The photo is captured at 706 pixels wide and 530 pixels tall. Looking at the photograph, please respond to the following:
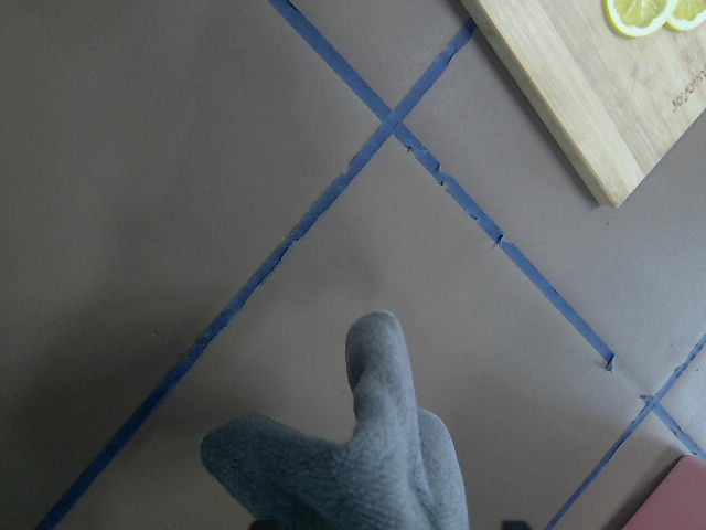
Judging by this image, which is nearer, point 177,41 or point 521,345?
point 177,41

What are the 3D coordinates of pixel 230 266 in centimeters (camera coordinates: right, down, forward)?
(-7.9, -0.1, 32.8)

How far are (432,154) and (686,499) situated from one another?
1.456 feet

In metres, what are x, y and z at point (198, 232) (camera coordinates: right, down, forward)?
(-0.096, -0.022, 0.316)

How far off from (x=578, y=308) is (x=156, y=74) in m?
0.366

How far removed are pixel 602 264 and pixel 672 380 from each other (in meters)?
0.169

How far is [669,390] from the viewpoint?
506 millimetres

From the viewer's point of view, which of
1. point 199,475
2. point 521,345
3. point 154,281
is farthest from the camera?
point 521,345

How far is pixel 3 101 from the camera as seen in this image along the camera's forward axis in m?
0.266

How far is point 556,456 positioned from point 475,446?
3.71 inches

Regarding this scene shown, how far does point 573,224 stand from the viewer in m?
0.411

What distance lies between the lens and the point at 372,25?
0.318m

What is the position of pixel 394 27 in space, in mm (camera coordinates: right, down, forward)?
(26, -151, 322)

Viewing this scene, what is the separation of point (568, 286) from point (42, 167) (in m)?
0.385

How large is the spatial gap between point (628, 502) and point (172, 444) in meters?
0.464

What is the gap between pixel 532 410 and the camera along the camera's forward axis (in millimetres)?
451

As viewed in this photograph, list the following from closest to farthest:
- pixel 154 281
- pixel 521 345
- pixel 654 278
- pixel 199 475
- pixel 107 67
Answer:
pixel 107 67 → pixel 154 281 → pixel 199 475 → pixel 521 345 → pixel 654 278

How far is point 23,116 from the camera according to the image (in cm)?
27.0

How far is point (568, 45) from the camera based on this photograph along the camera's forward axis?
35.1cm

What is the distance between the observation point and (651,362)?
48.6cm

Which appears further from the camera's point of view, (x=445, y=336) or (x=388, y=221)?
(x=445, y=336)

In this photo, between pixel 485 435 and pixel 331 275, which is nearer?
pixel 331 275

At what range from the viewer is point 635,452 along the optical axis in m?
0.514
